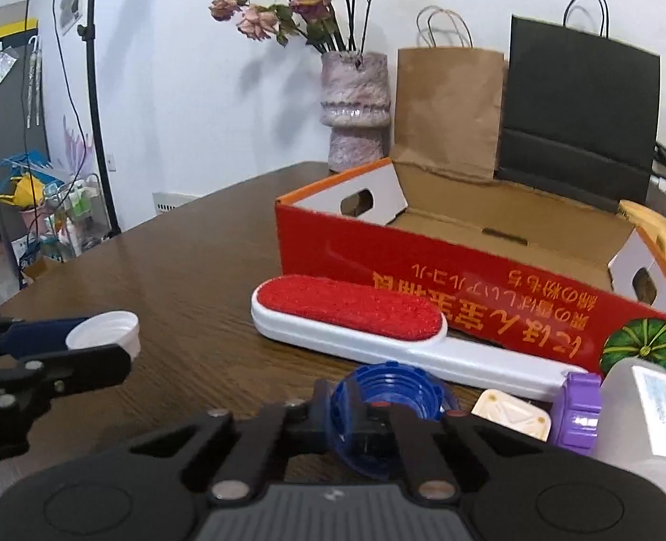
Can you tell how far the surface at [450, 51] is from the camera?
Roughly 50.3 centimetres
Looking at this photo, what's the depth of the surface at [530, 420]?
Roughly 13.1 centimetres
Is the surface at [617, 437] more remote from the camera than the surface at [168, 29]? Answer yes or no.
No
